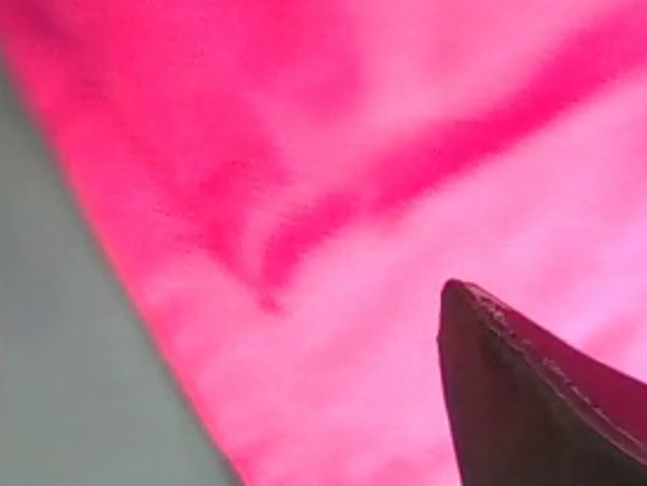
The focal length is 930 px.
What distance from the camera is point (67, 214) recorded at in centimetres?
17.5

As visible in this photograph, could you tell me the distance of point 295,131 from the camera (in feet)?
0.576

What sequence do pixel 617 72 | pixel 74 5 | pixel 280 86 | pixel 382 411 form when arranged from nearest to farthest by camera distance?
pixel 74 5 → pixel 280 86 → pixel 617 72 → pixel 382 411

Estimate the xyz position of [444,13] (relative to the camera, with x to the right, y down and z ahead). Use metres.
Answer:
(0.021, -0.042, 0.169)

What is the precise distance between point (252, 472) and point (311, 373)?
0.122 feet

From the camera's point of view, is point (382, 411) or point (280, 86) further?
point (382, 411)

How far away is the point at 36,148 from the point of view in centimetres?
16.4

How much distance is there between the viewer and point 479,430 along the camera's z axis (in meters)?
0.130

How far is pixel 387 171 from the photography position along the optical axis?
18.9cm

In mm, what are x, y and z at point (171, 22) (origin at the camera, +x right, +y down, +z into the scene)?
(-26, -37, 154)

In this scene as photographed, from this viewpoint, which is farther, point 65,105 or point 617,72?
point 617,72

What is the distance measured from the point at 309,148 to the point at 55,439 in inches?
3.84

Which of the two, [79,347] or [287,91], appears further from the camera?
[79,347]

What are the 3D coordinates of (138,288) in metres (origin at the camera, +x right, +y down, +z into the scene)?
(-0.038, 0.009, 0.189)

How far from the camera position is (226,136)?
171 mm

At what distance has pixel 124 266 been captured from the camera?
18.4 cm

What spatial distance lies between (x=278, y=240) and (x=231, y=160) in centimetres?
2.4

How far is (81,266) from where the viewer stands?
185mm

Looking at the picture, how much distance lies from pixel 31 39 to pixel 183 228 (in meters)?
0.050

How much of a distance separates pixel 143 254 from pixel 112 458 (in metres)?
0.070

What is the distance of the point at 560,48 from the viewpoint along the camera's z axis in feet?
0.597

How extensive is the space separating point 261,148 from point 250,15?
0.091 feet

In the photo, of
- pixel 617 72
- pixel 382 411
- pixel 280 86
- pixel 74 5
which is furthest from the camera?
pixel 382 411
